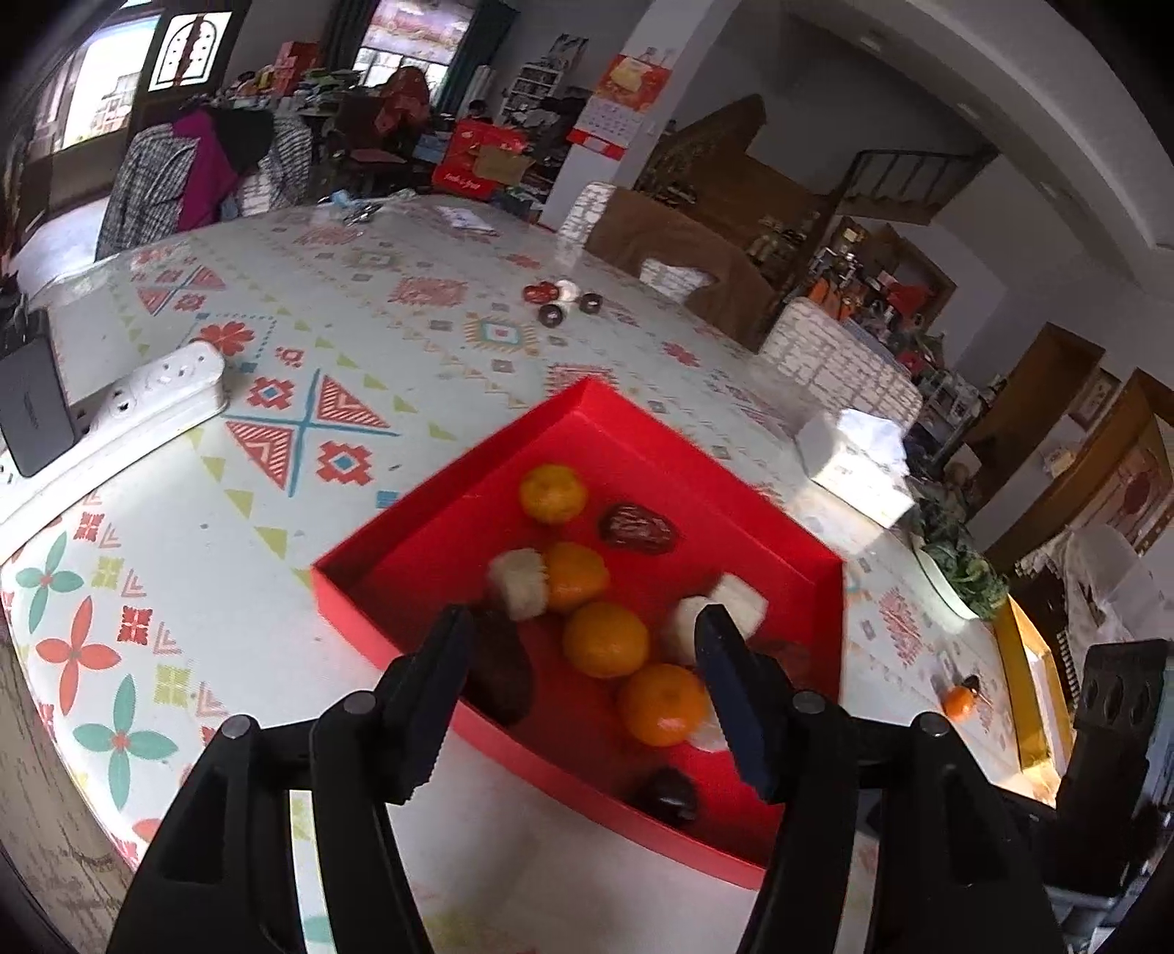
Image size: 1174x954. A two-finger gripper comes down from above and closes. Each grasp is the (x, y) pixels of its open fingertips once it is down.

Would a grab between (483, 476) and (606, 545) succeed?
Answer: No

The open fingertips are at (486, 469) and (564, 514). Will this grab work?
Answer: No

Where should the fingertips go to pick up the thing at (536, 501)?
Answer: [[503, 488], [583, 536]]

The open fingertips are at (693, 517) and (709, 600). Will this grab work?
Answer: No

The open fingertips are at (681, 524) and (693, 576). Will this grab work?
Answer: No

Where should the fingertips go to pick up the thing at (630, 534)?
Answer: [[603, 501], [652, 579]]

